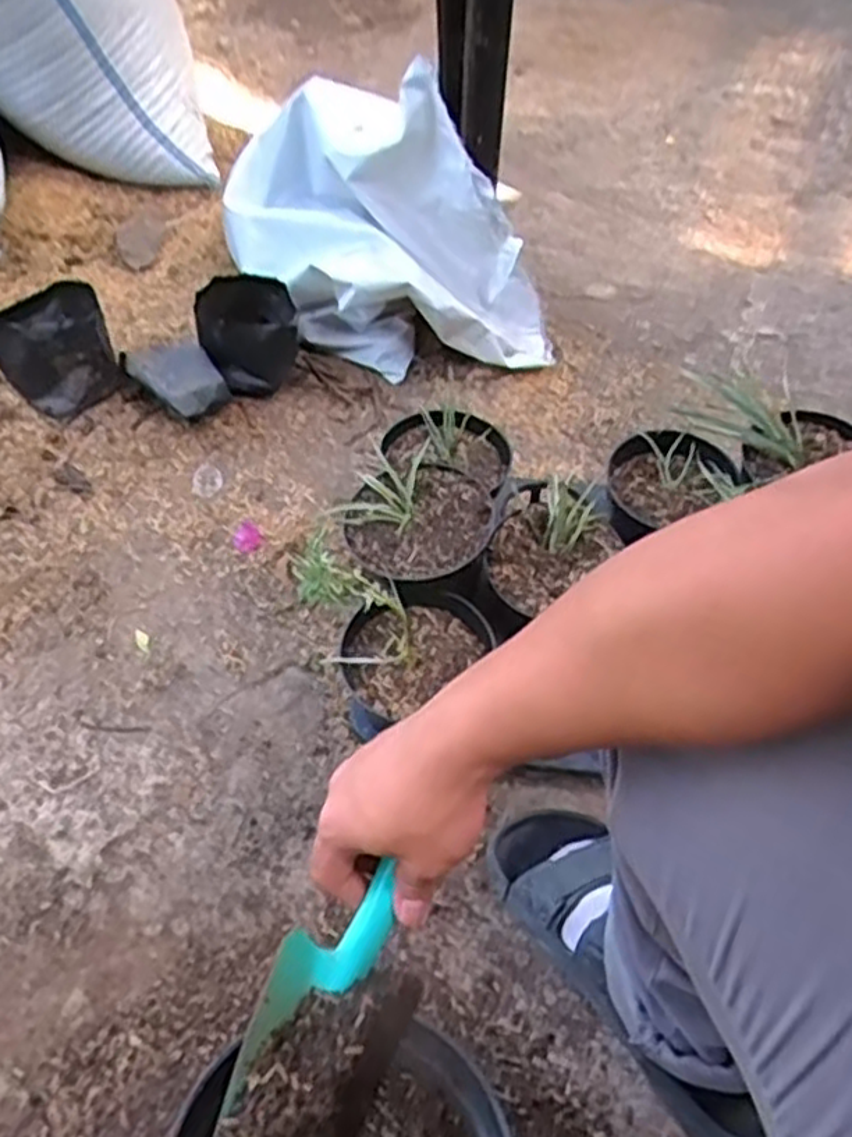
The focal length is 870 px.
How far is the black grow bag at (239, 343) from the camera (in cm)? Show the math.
Opposite edges: (246, 274), (246, 396)
True span ≈ 14.4 cm
Span in the image = 396 - 274 = 122 px
Depth = focal length * true span / span in the image = 870 * 14.4 / 122 = 102.7 cm
